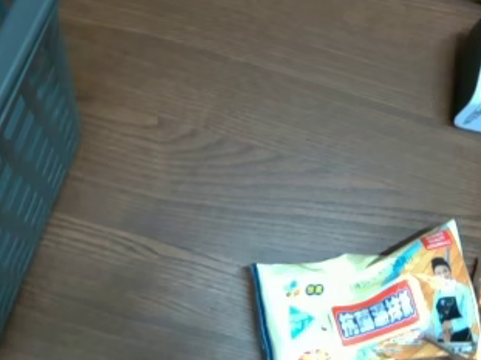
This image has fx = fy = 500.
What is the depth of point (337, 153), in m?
0.539
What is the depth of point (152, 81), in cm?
52.4
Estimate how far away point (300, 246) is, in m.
0.515
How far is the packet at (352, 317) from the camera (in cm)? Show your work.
Physical span ≈ 20.3 cm
Edges: (262, 337), (471, 291)
Span in pixels = sqrt((471 - 262)^2 + (337 - 291)^2) = 214 px
Distance = focal length * physical span / span in pixels = 500 * 20.3 / 214 = 47.4 cm
